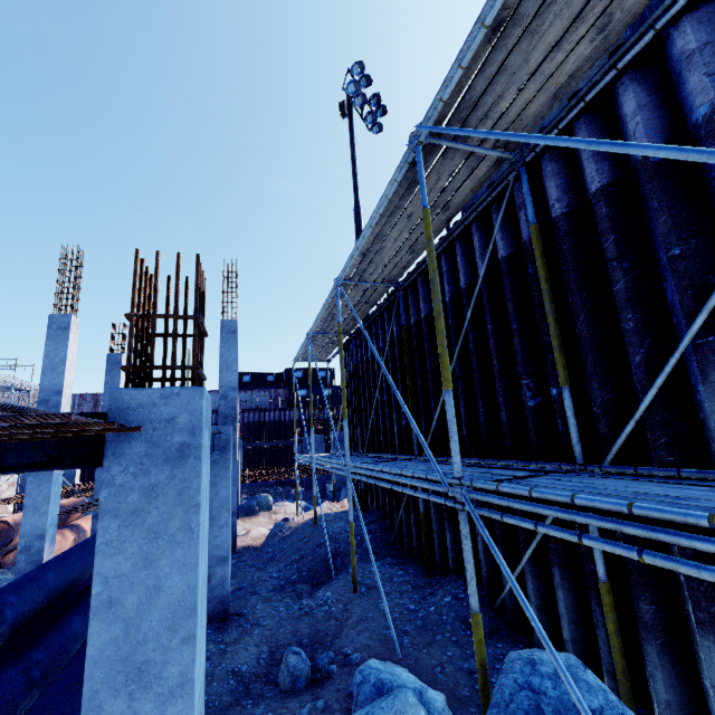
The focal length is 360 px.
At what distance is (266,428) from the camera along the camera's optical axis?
35781mm

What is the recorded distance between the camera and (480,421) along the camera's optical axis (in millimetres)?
5645

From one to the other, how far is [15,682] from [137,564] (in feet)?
12.8

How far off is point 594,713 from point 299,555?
8000mm

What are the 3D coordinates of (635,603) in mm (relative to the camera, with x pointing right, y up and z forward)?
(2641, -2343, 3400)

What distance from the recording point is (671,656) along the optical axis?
125 inches

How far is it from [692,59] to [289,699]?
7598 mm

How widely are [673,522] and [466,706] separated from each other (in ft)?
11.1

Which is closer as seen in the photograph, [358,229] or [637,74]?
[637,74]

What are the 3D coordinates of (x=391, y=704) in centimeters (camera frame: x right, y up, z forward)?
(26, -263, 271)

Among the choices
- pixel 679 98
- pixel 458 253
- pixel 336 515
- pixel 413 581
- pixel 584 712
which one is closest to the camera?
pixel 584 712

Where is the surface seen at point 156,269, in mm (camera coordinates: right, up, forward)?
(-1578, 690, 2812)

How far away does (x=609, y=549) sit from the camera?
1.95m

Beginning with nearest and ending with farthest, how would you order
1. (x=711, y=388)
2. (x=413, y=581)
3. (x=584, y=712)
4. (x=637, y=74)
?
1. (x=584, y=712)
2. (x=711, y=388)
3. (x=637, y=74)
4. (x=413, y=581)

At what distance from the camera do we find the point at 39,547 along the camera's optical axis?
981cm

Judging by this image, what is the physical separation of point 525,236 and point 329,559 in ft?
26.8

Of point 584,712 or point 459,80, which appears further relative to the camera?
point 459,80

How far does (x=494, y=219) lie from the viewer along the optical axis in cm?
535

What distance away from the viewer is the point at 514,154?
15.1ft

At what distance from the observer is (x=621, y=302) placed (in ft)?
11.6

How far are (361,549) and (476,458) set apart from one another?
4.72 m

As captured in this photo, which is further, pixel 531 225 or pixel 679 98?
pixel 531 225

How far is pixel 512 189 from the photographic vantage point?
5191 millimetres
